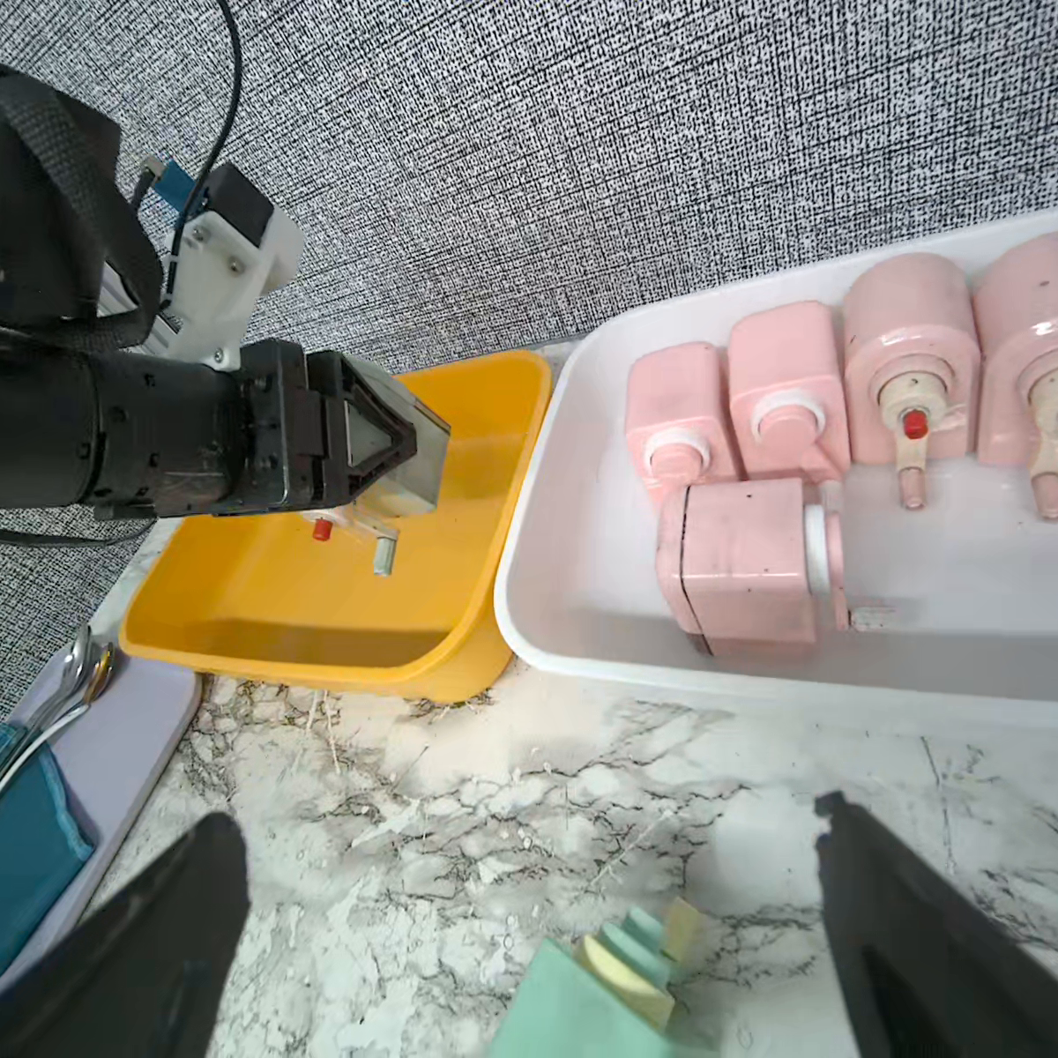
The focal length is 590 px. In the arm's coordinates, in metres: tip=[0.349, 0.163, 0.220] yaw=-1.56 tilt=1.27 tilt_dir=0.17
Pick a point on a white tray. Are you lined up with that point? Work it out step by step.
White tray: pixel (894, 709)
Spot straight below the gripper: (763, 1015)
Error right in the image ≈ 0.075 m
Error up in the image ≈ 0.071 m
Image right, in the arm's axes = (cos(yaw), sin(yaw)) = (cos(-1.56), sin(-1.56)) = (0.011, -1.000)
Image up, in the arm's axes = (-sin(yaw), cos(yaw)) = (1.000, 0.011)
Move = error right × image right + error up × image up = 0.075 × (0.011, -1.000) + 0.071 × (1.000, 0.011) = (0.072, -0.074) m
Target = tip + move = (0.349, 0.163) + (0.072, -0.074) = (0.421, 0.089) m
Distance to move = √(0.072² + (-0.074)²) = 0.103 m
Lined up (within 0.02 m)? 0.103 ≥ 0.02, so no
